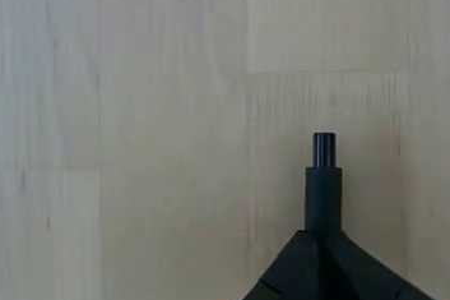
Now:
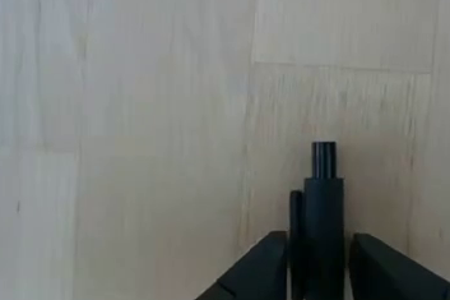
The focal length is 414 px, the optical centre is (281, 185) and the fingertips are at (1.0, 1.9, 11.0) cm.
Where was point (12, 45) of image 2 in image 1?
[35, 82]
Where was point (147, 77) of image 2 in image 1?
[156, 97]
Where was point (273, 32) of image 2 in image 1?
[265, 48]
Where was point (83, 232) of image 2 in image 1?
[107, 242]
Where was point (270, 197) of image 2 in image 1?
[275, 190]
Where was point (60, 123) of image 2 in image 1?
[81, 144]
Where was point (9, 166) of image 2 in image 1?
[37, 187]
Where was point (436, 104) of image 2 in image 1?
[415, 94]
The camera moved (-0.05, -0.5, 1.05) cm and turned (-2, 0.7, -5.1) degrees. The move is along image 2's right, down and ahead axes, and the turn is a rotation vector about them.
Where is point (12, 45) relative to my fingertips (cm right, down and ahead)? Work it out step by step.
In image 1: (35, 82)
Lens distortion: small
With the camera's turn undone = (35, 82) rotated by (2, -0.7, 5.1) degrees = (37, 44)
Shift in x = 37 - 12 = 25 px
Pixels from centre = 37 - 281 = -244 px
Depth = (focal length * move right - pixels from centre * move ahead) / shift = (414 * (-0.05) - (-244) * 1.05) / 25 = (-20.7 - (-256.2)) / 25 = 235.5 / 25 = 9.4 cm
Right of the camera = (x - centre x) * depth / focal length = (12 - 281) * 9.4 / 414 = -6.1 cm
Down from the camera = (y - centre y) * depth / focal length = (45 - 185) * 9.4 / 414 = -3.2 cm
From the fingertips = (right, down, depth) - fingertips = (-6.1, -3.2, 9.4) - (1.0, 1.9, 11.0) = (-7.1, -5.1, -1.6) cm
Between the fingers? no
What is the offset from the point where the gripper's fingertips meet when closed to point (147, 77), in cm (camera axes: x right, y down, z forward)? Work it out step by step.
In image 1: (156, 97)
Lens distortion: small
With the camera's turn undone = (156, 97) rotated by (2, -0.7, 5.1) degrees = (158, 70)
Shift in x = 158 - 147 = 11 px
Pixels from centre = 158 - 281 = -123 px
Depth = (focal length * move right - pixels from centre * move ahead) / shift = (414 * (-0.05) - (-123) * 1.05) / 11 = (-20.7 - (-129.15)) / 11 = 108.45 / 11 = 9.9 cm
Right of the camera = (x - centre x) * depth / focal length = (147 - 281) * 9.9 / 414 = -3.2 cm
Down from the camera = (y - centre y) * depth / focal length = (77 - 185) * 9.9 / 414 = -2.6 cm
From the fingertips = (right, down, depth) - fingertips = (-3.2, -2.6, 9.9) - (1.0, 1.9, 11.0) = (-4.2, -4.5, -1.1) cm
Between the fingers? no
